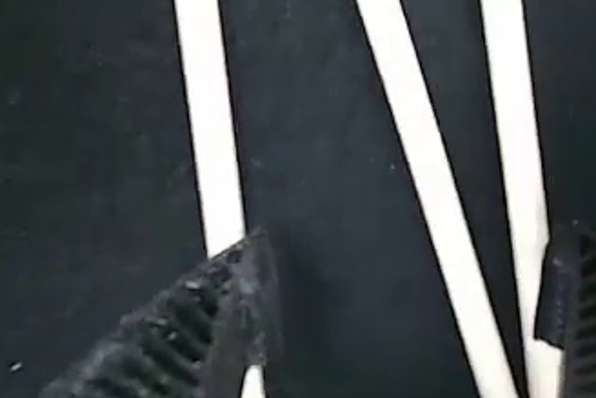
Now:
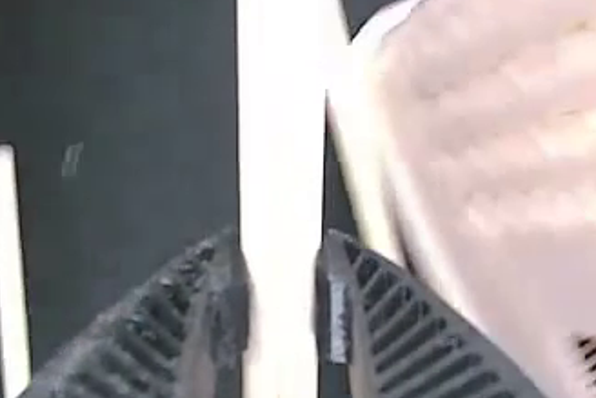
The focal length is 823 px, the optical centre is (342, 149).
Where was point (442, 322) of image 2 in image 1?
on the gripper
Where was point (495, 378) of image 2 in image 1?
on the gripper
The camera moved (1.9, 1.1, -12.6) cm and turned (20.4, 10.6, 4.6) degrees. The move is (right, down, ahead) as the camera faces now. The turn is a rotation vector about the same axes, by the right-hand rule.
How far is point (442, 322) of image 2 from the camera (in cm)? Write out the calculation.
Same point in image 1: it moves with the camera, so can't triangulate
Depth ≈ 10.9 cm
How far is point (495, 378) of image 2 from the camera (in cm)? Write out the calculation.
Same point in image 1: it moves with the camera, so can't triangulate
Depth ≈ 9.8 cm
